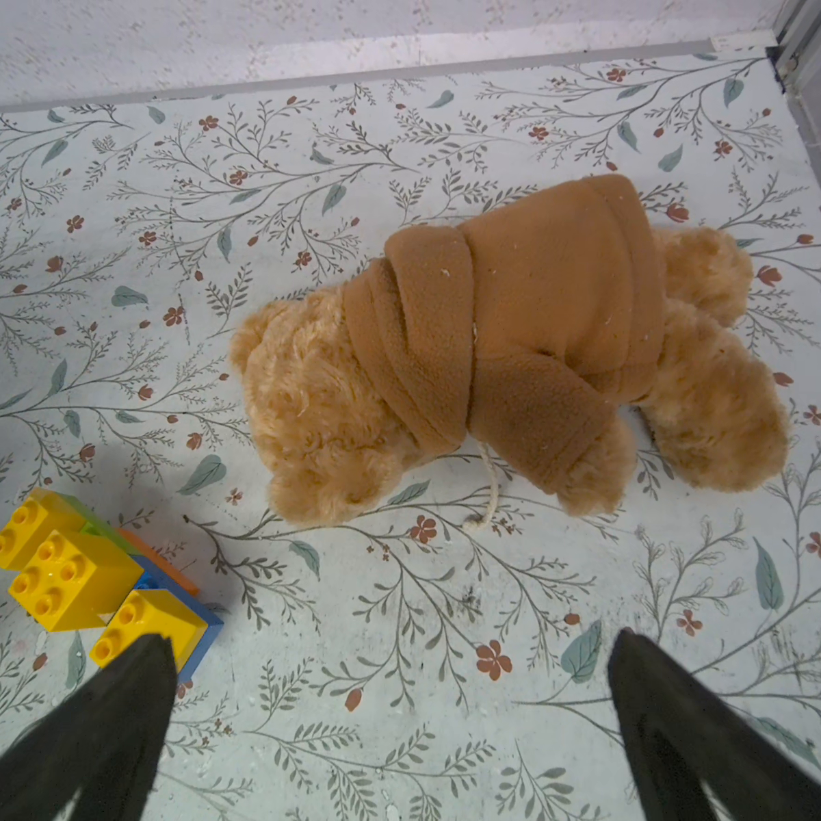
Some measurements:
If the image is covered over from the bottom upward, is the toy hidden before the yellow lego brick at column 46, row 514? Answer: no
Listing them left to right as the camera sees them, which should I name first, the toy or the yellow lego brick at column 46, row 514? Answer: the yellow lego brick
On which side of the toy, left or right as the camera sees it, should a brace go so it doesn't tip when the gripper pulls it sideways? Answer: left
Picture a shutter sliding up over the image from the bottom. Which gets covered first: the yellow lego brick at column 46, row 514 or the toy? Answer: the yellow lego brick
